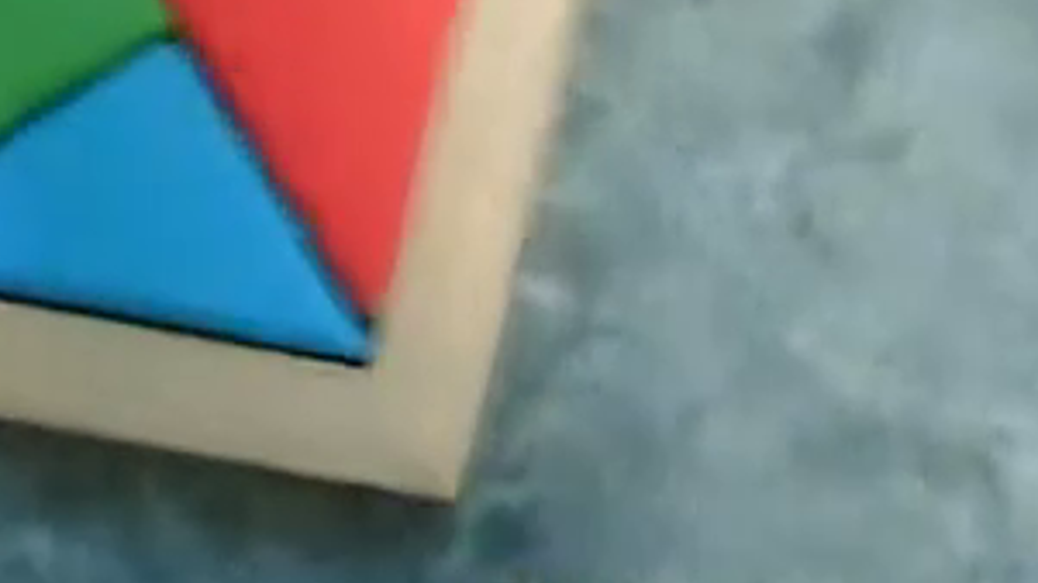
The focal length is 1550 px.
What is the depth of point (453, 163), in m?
0.138
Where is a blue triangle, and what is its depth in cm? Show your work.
Location: (125, 201)
Endpoints: (105, 311), (155, 47)
Apparent size = √((155 − 105)² + (311 − 47)²) = 269 px
Physical size ≈ 2.4 cm
Distance = focal length × physical size / apparent size = 1550 × 2.4 / 269 = 13.8 cm
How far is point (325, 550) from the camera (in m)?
0.140
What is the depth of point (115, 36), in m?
0.139
